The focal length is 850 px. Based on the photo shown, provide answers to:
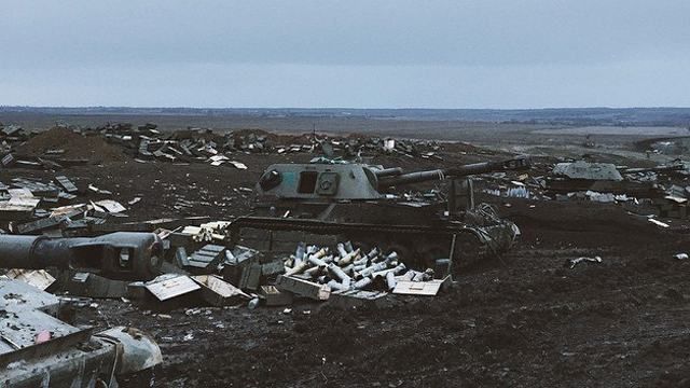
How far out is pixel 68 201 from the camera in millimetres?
22969

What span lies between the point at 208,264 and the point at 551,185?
20197 mm

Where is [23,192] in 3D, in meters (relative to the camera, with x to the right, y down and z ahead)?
(-7.90, -0.04, 20.94)

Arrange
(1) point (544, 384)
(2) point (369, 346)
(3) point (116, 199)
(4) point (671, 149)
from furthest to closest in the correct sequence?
(4) point (671, 149), (3) point (116, 199), (2) point (369, 346), (1) point (544, 384)

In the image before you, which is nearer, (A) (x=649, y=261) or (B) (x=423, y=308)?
(B) (x=423, y=308)

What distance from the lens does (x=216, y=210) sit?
25516mm

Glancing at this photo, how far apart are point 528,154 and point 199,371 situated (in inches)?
2044

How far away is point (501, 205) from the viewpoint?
87.5 feet

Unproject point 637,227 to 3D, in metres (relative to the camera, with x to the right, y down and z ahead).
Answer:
(7.87, 0.91, 22.92)

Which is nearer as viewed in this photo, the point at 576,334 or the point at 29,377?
the point at 29,377

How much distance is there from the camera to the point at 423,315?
12.3m

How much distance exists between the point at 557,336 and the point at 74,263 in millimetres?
6951

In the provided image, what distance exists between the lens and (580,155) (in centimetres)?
5784

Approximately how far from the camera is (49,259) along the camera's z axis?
5.75 m

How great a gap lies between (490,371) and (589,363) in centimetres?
116

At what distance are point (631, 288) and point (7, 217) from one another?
1162cm

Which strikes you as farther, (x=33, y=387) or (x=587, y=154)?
(x=587, y=154)

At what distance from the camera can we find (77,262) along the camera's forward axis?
554cm

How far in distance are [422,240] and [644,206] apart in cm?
1412

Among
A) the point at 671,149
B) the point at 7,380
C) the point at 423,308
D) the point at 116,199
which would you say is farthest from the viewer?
the point at 671,149

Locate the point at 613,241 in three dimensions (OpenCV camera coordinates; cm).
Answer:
(657, 117, 2083)

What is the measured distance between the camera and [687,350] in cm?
970

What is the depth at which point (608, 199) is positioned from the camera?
29.5 meters
